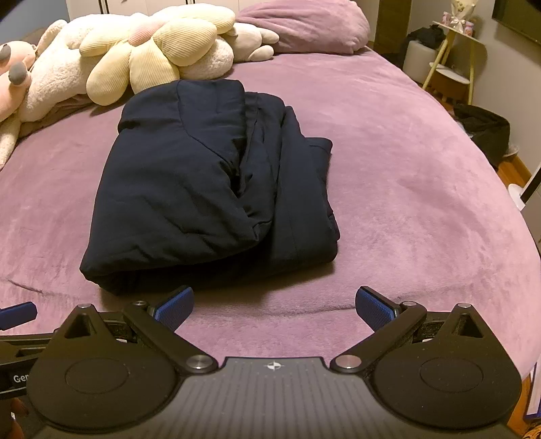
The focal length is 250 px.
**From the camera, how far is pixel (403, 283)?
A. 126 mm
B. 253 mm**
B

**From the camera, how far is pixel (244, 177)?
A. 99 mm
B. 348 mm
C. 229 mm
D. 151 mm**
C

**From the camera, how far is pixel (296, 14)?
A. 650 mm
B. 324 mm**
A

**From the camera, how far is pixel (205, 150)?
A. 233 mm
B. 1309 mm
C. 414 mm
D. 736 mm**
A

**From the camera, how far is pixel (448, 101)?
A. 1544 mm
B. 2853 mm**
A

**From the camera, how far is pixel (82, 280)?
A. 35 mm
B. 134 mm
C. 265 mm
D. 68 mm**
C

